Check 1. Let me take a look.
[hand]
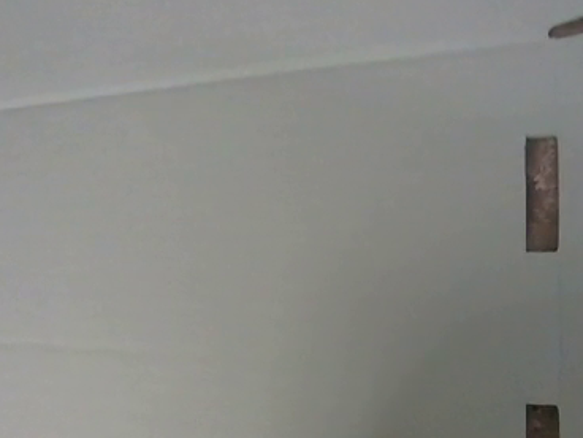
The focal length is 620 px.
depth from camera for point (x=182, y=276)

0.13 m

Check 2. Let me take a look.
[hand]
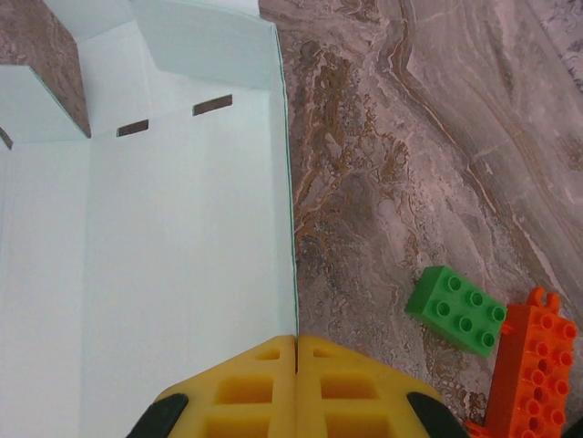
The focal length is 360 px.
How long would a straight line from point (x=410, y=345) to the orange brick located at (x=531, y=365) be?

0.07 m

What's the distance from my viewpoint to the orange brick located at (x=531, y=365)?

0.20 m

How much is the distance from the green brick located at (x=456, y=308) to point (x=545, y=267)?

0.09 m

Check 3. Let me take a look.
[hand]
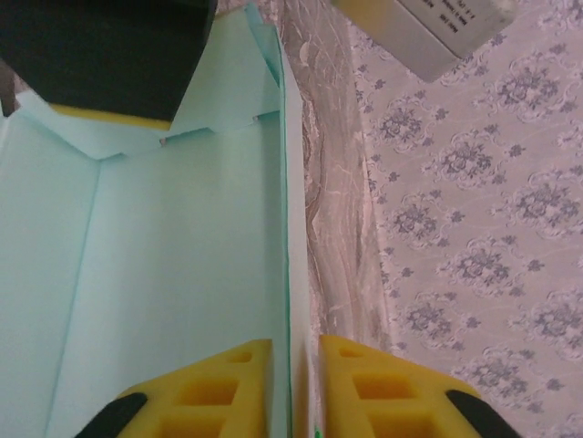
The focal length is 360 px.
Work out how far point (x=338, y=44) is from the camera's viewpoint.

0.39 m

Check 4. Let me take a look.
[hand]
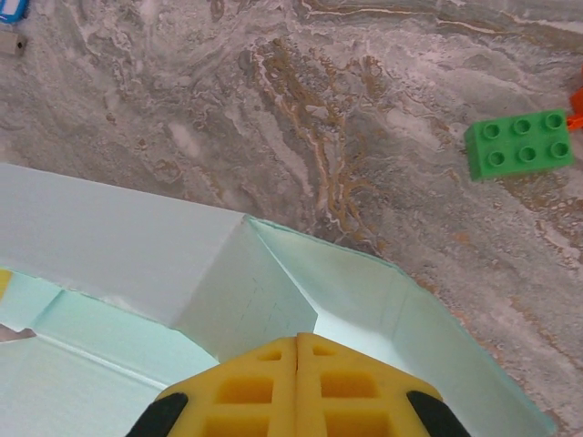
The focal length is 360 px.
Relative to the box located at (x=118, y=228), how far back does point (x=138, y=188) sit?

0.16 m

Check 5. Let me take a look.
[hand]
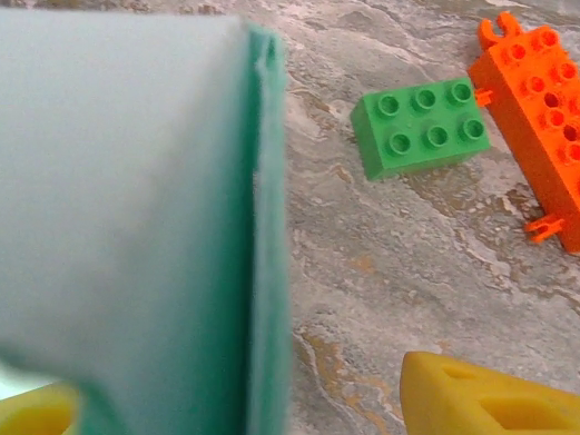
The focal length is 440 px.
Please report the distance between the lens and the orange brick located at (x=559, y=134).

0.18 m

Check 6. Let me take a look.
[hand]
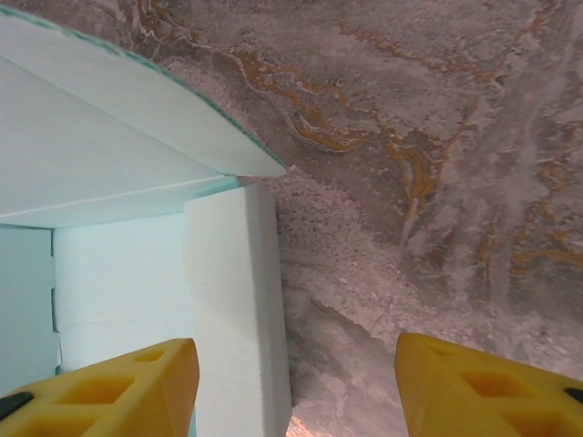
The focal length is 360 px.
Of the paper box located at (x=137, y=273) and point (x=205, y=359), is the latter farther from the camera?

no

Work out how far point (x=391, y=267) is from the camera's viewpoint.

0.15 m

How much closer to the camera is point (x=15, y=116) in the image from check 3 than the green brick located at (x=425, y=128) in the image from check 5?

0.04 m

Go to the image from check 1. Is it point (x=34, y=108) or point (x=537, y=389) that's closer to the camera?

point (x=537, y=389)

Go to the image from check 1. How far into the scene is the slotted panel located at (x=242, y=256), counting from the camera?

0.12 m

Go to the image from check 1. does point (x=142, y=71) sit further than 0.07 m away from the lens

yes

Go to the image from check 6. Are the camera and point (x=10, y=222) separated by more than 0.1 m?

yes

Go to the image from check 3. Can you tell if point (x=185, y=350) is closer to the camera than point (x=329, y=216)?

yes

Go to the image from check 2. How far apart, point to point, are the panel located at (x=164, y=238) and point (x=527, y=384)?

0.21 m

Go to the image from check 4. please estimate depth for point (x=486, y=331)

0.21 m

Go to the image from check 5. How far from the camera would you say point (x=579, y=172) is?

0.18 m

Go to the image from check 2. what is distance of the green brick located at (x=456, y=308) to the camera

0.20 m

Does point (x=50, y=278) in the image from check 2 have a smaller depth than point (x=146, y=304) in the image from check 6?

yes

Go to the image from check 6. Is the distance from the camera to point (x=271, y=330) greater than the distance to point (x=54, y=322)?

no

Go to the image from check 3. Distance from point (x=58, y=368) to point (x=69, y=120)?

0.10 m

